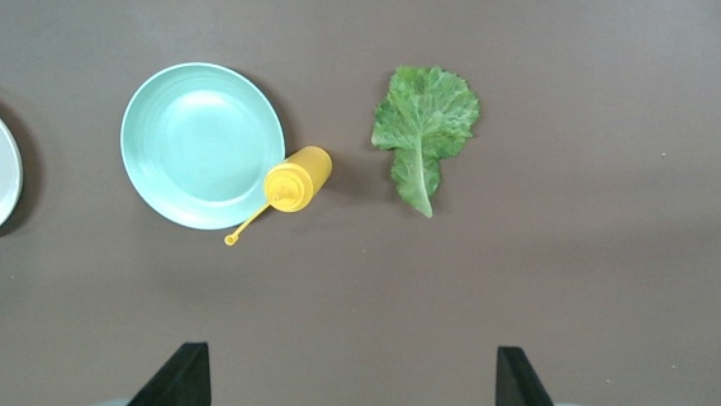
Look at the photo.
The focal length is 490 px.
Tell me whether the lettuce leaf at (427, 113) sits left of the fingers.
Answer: No
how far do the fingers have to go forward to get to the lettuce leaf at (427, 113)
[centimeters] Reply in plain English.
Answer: The axial distance from the jaws to the lettuce leaf at (427, 113) is 41.8 centimeters.
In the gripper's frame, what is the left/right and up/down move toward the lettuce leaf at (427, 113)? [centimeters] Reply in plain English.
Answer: The sideways and vertical offset from the gripper's axis to the lettuce leaf at (427, 113) is 5.9 centimeters right and 8.7 centimeters up.
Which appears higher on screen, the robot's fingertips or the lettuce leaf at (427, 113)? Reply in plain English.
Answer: In the picture, the lettuce leaf at (427, 113) appears higher than the robot's fingertips.
